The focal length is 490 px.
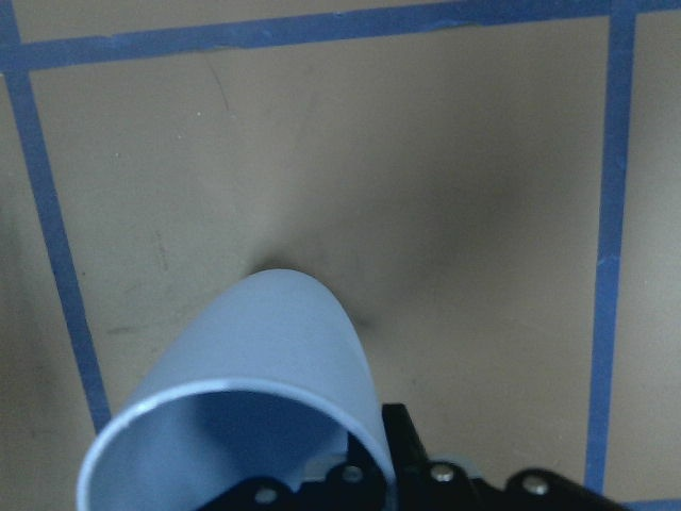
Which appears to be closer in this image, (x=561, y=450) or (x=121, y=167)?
(x=121, y=167)

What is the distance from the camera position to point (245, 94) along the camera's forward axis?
0.639 feet

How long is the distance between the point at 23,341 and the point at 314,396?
17.3 centimetres

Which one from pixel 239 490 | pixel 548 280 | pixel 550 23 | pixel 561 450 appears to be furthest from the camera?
pixel 561 450

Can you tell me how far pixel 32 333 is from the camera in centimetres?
22.6

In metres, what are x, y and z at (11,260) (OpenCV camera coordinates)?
(-0.145, 0.002, 0.216)

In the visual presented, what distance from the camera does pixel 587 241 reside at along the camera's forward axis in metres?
0.210

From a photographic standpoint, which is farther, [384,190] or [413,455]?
[384,190]

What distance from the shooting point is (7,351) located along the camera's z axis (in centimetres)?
22.9

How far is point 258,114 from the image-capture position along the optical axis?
7.76 inches

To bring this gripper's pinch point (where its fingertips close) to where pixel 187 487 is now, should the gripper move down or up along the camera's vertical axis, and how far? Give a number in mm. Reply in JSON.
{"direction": "down", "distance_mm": 21}

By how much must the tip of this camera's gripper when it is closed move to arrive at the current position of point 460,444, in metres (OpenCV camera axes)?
(0.045, 0.034, 0.079)

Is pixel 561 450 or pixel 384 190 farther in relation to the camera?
pixel 561 450

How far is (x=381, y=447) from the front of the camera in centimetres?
12.1

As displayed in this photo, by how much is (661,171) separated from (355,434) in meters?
0.169

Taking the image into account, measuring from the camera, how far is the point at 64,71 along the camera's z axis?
193mm

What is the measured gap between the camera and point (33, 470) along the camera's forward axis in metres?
0.247

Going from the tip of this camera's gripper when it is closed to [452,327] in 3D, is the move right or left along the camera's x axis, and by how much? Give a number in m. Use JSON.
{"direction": "right", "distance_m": 0.038}

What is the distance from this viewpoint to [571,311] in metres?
0.219

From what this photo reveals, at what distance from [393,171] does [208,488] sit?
13.7 centimetres

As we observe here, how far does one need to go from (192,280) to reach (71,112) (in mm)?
83

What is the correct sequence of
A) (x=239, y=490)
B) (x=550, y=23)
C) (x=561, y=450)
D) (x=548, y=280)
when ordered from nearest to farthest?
(x=239, y=490) → (x=550, y=23) → (x=548, y=280) → (x=561, y=450)

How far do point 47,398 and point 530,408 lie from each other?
0.230 meters

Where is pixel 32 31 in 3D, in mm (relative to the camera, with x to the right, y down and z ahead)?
(-120, -86, 189)

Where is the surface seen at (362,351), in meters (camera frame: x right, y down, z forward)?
(0.008, 0.038, 0.197)

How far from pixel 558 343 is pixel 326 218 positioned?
0.119 metres

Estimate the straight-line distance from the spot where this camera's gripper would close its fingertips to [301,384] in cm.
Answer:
4.7
